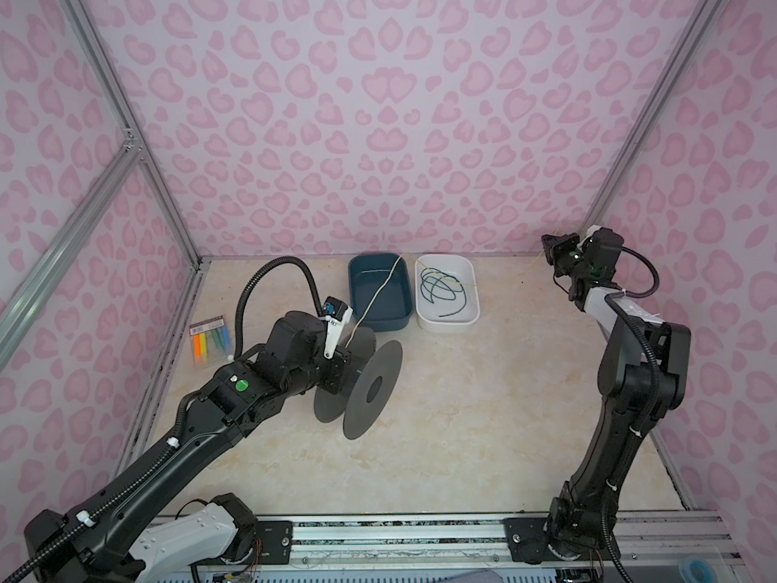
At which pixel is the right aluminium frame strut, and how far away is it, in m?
(606, 197), 1.078 m
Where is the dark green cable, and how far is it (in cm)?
(463, 287), 115.0 cm
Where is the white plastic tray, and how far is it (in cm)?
(447, 296), 112.0 cm
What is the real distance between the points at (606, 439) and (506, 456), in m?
0.285
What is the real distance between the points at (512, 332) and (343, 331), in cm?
60.2
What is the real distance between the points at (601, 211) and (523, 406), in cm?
59.9
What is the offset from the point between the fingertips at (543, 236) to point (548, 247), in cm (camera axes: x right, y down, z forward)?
-2.8, 3.8, -8.8
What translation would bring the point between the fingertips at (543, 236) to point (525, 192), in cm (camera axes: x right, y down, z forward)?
-0.6, -13.4, 9.9
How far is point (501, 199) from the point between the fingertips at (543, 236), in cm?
17.7
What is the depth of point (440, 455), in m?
0.860
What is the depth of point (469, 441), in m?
0.873
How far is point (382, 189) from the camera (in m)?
1.092
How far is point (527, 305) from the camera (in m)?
1.124
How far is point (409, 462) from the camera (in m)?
0.846
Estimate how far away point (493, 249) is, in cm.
125.5
